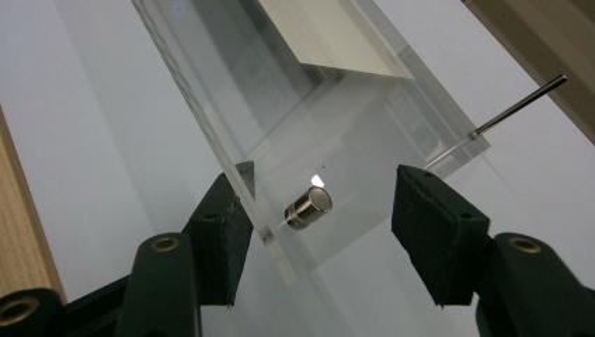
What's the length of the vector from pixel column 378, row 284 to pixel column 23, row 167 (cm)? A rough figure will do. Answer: 16
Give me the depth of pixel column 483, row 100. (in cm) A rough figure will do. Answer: 29
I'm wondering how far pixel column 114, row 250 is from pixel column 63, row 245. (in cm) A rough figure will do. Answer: 2
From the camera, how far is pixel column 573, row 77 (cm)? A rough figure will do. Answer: 111
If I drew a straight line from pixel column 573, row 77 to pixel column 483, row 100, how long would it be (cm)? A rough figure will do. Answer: 120
